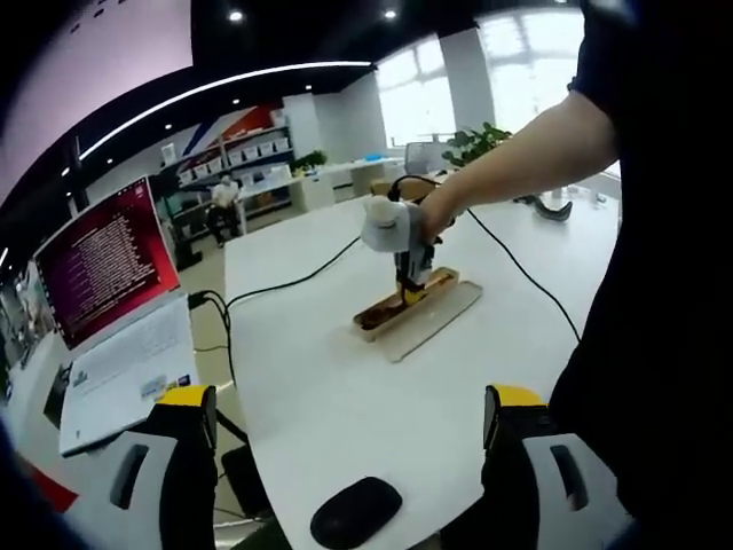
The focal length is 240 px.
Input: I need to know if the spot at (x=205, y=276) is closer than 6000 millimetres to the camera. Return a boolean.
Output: True
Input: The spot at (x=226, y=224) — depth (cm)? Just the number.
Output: 369.9
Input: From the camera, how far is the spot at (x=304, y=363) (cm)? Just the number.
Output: 36.4
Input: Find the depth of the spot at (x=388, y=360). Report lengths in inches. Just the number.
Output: 13.6
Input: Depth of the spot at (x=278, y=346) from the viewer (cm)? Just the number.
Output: 40.4
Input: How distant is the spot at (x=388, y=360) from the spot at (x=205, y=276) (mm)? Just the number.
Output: 3119
